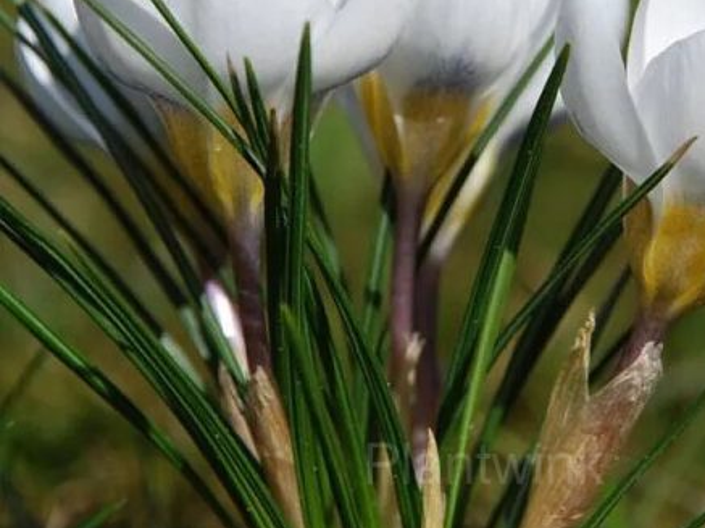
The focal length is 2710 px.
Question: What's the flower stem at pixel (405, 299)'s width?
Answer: 0.003 m.

